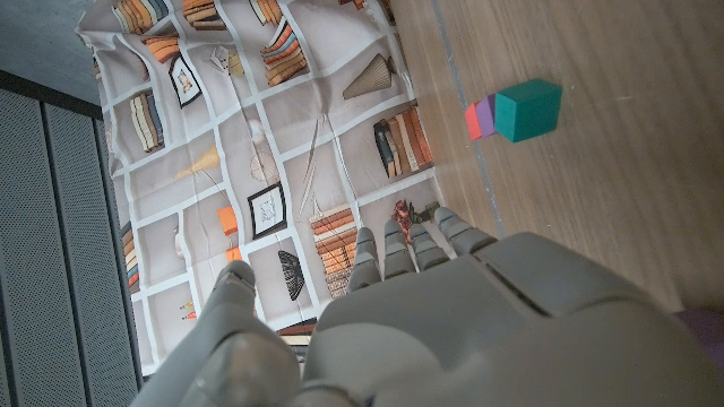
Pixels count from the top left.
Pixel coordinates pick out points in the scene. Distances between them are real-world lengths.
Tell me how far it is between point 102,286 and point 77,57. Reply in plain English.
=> Close to 940 millimetres.
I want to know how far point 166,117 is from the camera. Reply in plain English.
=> Roughly 700 millimetres.
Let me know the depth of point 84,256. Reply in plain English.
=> 1154 millimetres, roughly.
